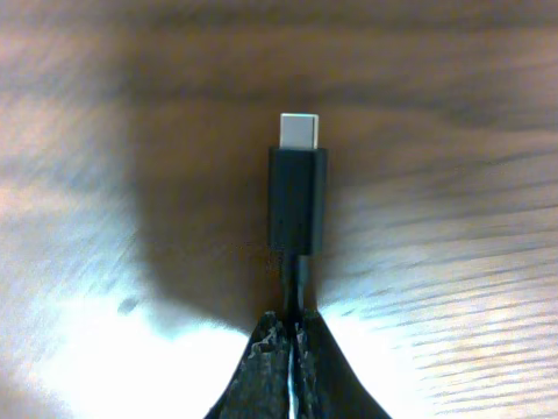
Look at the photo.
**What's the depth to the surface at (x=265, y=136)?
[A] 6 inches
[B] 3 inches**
B

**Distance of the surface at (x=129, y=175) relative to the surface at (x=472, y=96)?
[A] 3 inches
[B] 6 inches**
A

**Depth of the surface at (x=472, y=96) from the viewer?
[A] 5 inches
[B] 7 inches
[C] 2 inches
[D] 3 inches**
D

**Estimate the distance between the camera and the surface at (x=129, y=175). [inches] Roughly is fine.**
3 inches

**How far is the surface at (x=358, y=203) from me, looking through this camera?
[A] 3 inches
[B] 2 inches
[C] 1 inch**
A

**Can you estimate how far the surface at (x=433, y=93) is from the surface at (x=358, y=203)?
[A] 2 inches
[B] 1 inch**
B

